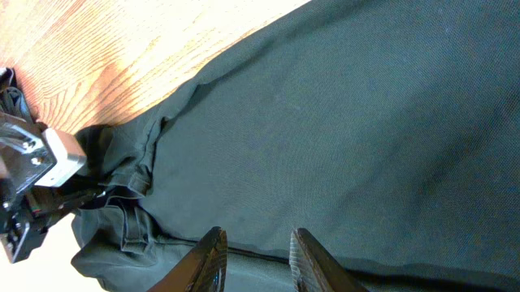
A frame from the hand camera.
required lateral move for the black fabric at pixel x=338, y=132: Right
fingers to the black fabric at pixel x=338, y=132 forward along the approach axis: 108 millimeters
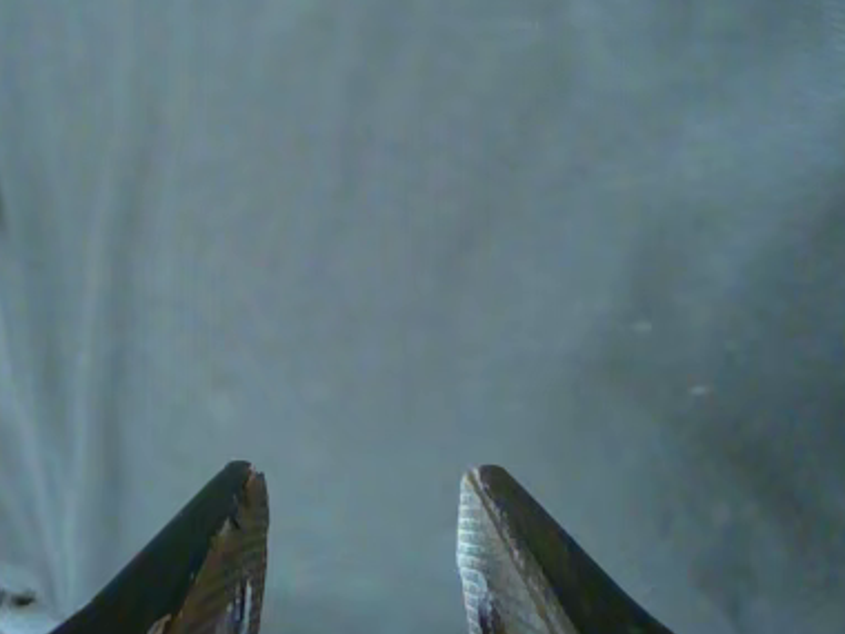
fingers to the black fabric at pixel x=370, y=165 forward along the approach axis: 129 millimeters
